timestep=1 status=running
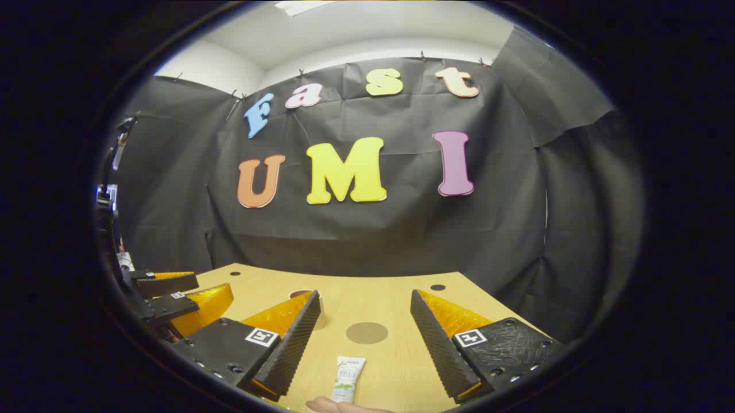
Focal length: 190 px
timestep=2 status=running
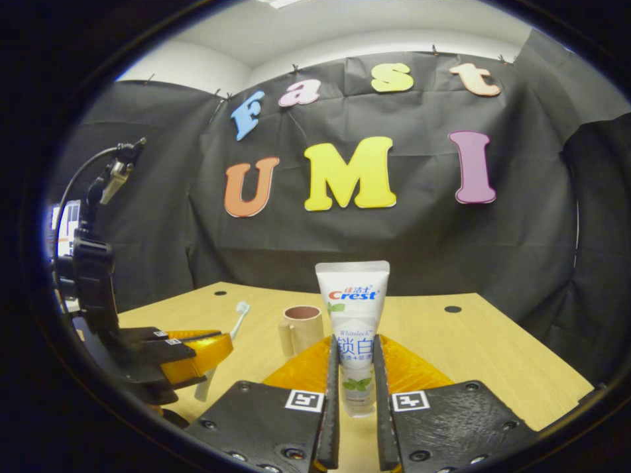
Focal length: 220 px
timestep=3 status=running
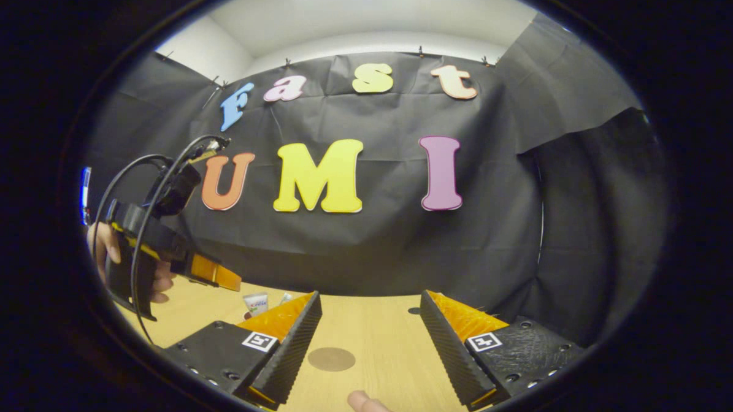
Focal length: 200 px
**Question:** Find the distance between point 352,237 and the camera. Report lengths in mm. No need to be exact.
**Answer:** About 694 millimetres.

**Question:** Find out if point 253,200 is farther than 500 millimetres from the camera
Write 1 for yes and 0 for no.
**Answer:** 1

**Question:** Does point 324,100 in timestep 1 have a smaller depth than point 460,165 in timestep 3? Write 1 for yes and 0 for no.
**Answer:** 0

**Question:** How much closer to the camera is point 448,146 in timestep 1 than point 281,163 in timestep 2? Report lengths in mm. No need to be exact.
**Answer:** 203 millimetres.

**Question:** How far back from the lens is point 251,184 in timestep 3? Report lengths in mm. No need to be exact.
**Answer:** About 732 millimetres.

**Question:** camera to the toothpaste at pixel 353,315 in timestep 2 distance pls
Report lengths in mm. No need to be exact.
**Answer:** About 120 millimetres.

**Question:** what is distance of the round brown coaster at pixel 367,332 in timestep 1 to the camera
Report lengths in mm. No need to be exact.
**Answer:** About 342 millimetres.

